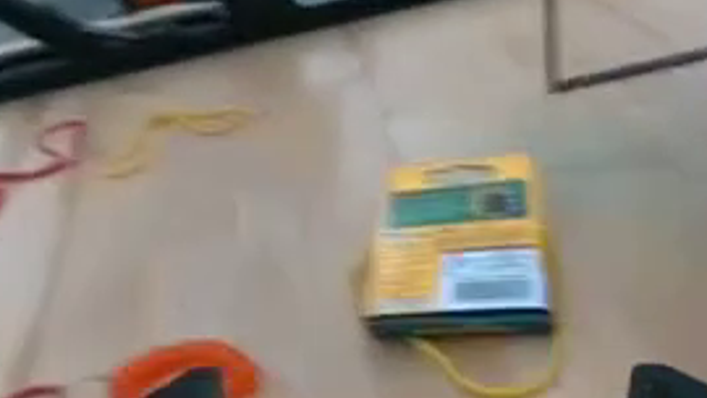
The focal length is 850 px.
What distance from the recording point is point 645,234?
36.8 centimetres

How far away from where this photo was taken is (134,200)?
0.49 metres

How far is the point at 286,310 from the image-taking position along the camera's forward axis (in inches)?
14.38

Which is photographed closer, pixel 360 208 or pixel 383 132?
pixel 360 208

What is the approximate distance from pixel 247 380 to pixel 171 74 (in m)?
0.40

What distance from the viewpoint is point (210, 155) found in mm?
523

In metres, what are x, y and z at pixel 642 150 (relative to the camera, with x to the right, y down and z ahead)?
(0.145, -0.024, 0.431)

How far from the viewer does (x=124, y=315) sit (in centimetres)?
38.3

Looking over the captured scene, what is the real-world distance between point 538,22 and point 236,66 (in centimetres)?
22.6

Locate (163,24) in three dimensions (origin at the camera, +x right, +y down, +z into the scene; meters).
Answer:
(-0.157, -0.143, 0.714)

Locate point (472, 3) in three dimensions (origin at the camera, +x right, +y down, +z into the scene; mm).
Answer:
(94, -153, 688)

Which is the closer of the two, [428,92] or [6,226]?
[6,226]

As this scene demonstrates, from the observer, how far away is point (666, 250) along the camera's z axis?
1.167 feet

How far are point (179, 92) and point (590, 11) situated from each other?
302 millimetres

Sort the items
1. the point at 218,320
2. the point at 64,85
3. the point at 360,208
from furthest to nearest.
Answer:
the point at 64,85 → the point at 360,208 → the point at 218,320

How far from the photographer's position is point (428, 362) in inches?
12.58

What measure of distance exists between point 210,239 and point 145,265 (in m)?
0.04

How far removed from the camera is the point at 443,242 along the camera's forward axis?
14.26 inches

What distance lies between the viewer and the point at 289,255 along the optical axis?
404mm

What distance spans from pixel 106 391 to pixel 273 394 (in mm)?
72

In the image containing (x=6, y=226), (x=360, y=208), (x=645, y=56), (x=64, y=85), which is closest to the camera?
(x=360, y=208)

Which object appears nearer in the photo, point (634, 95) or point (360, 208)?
point (360, 208)

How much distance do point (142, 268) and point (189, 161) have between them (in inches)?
4.61
